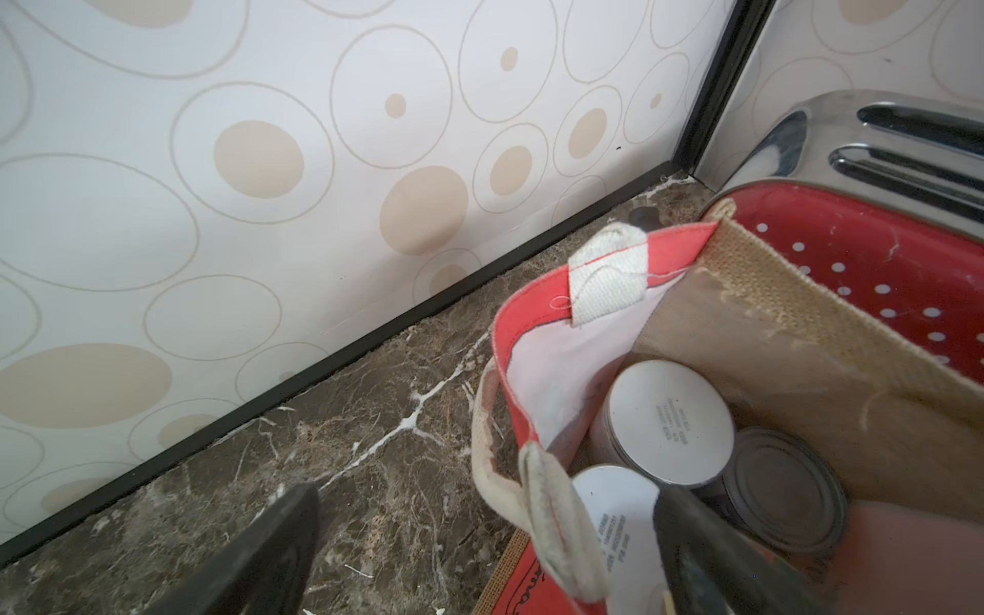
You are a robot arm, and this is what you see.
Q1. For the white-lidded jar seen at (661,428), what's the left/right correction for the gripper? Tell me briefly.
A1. Should be 4.8 inches to the right.

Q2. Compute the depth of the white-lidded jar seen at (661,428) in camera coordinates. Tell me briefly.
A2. It's 9.5 inches away.

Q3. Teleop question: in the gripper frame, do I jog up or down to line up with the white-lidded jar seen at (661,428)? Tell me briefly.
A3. Shift down.

